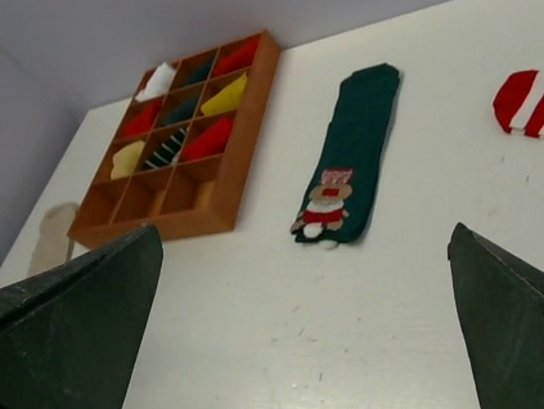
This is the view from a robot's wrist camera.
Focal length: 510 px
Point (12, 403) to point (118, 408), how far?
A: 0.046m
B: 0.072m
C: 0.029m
A
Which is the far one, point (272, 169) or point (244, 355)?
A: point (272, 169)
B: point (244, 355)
A
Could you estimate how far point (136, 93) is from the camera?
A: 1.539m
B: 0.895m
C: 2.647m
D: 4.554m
B
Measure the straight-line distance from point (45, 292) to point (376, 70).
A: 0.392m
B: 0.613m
B
